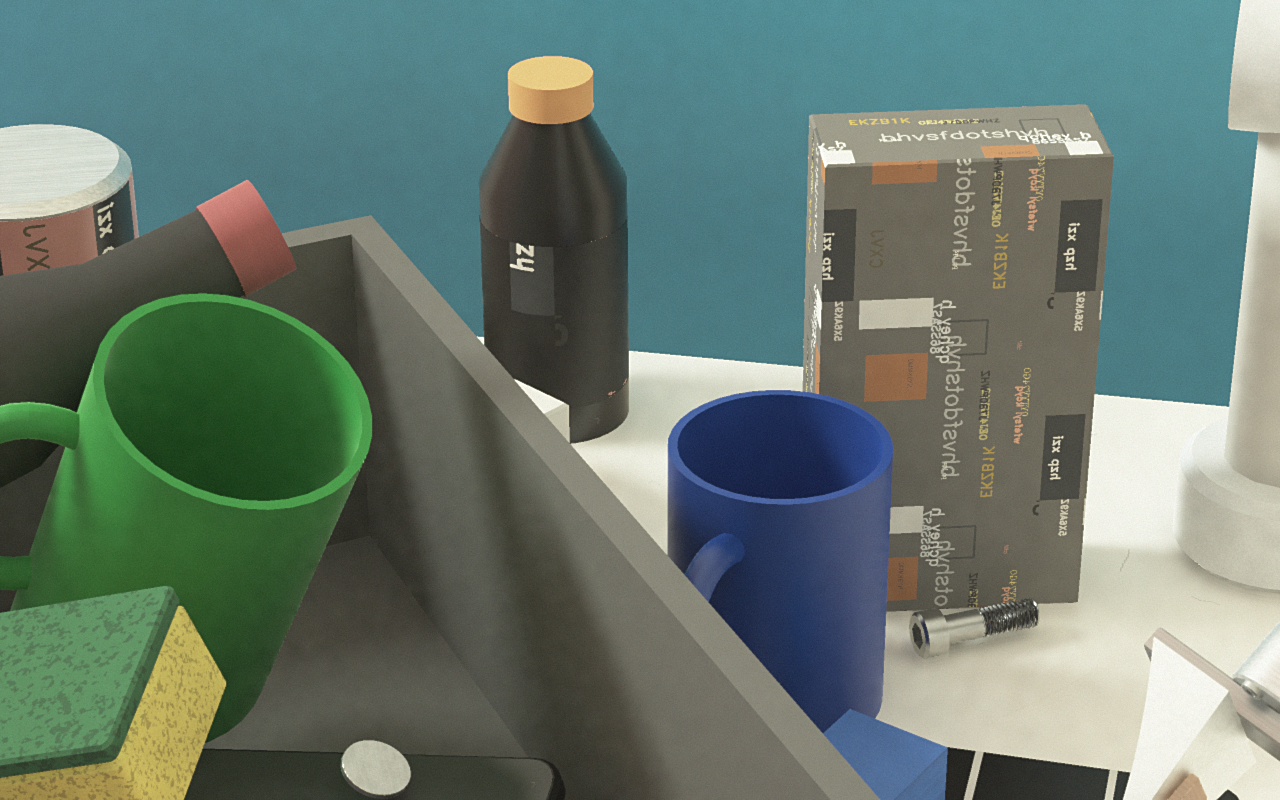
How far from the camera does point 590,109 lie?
1.042m

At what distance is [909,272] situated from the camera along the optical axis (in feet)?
3.030

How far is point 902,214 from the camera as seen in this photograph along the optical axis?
0.913m

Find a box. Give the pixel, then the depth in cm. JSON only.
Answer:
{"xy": [965, 333], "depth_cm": 93.6}

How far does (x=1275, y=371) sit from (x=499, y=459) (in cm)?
26.9

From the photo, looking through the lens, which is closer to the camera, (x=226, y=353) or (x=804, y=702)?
(x=226, y=353)

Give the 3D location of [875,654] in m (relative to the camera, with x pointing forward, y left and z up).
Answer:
(0.919, -0.074, -0.080)

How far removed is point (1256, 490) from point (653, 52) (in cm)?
37.8

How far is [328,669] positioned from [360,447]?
0.520ft

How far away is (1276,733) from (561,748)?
0.307 metres

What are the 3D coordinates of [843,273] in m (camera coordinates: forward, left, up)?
(0.922, -0.064, 0.040)

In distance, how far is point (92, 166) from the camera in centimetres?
103.8

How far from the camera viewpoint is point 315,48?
4.214 feet

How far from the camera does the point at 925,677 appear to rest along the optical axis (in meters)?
0.954

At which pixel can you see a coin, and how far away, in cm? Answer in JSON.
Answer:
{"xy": [375, 769], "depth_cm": 82.8}

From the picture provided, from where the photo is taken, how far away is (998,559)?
0.980 meters

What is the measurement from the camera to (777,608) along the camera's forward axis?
0.890m

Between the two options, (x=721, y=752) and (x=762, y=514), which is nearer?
(x=721, y=752)

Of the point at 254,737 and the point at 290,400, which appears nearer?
the point at 290,400
